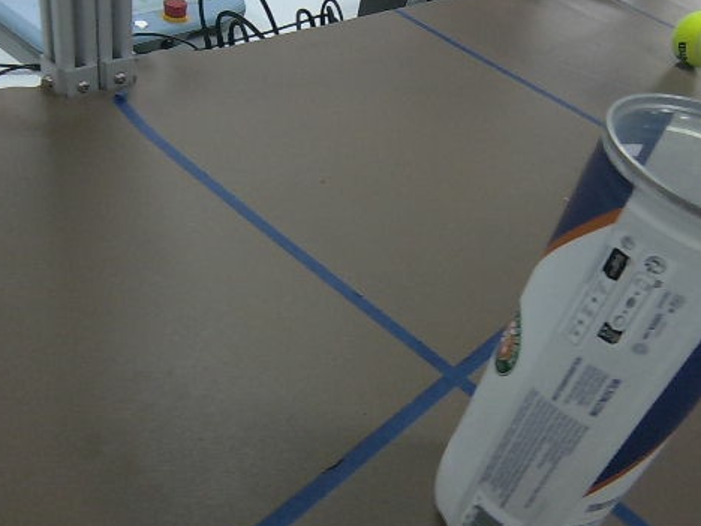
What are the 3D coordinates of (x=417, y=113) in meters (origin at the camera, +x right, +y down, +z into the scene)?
(0.062, -0.139, 0.644)

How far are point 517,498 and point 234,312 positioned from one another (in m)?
0.20

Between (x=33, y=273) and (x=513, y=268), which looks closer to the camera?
(x=33, y=273)

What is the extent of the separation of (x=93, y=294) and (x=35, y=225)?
0.07m

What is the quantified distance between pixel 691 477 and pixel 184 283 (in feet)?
1.03

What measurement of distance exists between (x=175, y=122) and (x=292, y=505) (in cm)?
34.0

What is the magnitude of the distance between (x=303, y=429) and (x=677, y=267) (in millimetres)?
221

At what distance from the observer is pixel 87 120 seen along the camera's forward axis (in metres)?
0.54

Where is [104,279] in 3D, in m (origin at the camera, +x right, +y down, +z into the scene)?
(-0.146, 0.010, 0.416)

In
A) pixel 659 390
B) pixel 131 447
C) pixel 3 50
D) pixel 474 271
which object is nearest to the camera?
pixel 659 390

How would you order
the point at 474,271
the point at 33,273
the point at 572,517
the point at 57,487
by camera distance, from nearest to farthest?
the point at 572,517
the point at 57,487
the point at 33,273
the point at 474,271

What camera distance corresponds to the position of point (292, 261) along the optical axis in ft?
1.51

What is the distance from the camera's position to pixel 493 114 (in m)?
0.67

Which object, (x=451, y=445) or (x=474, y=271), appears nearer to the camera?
(x=451, y=445)

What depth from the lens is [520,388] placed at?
0.26 metres

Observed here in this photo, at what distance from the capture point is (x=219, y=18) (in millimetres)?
852

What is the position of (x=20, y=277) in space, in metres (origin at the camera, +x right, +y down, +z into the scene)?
(-0.190, 0.009, 0.406)

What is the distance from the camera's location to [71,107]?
0.54 meters

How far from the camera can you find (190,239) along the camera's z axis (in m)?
0.46

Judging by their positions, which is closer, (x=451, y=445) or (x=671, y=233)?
(x=671, y=233)

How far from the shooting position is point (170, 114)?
0.56 meters

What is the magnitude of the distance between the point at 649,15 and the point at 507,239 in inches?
26.35

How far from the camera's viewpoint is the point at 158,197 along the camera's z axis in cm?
48.3
